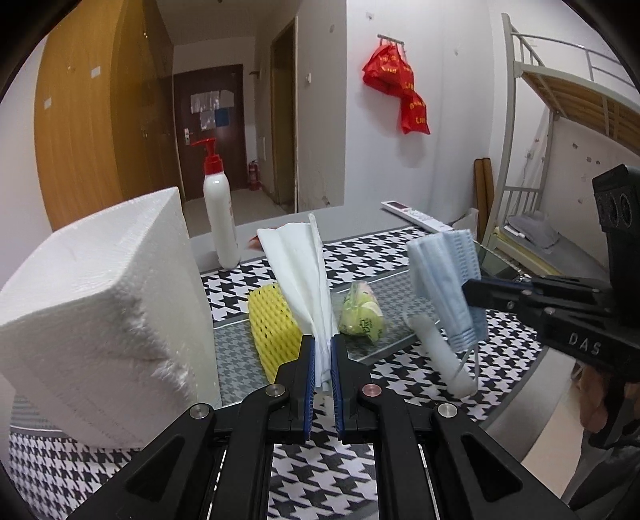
### Estimate the camera's range to the white plastic sleeve located at (x=440, y=352). Measure in inches. Answer in a sentence.
The white plastic sleeve located at (x=440, y=352) sits about 8 inches away.

### Estimate the camera's range to the small green packet located at (x=362, y=312). Measure in inches. Answer in a sentence.
The small green packet located at (x=362, y=312) sits about 9 inches away.

### Estimate the camera's range to the spot at (x=139, y=119). Measure in inches. Answer in a sentence.
The spot at (x=139, y=119) sits about 44 inches away.

### Estimate the camera's range to the folded white tissue located at (x=300, y=272). Measure in inches. Answer in a sentence.
The folded white tissue located at (x=300, y=272) sits about 5 inches away.

